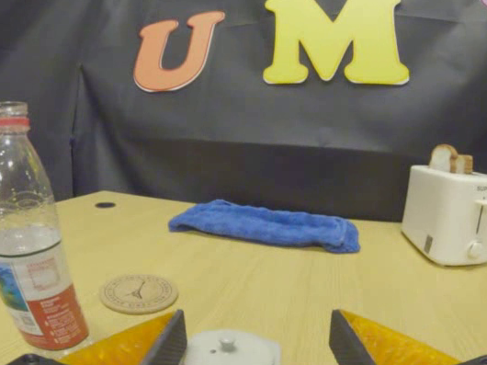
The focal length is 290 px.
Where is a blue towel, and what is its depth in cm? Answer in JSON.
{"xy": [278, 227], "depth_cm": 54.0}
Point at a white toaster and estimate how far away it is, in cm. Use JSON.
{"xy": [454, 209], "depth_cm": 36.9}
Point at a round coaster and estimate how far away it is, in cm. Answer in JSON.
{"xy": [135, 294], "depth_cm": 28.8}
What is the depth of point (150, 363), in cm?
8.8
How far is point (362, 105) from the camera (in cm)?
60.6
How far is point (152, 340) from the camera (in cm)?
10.8
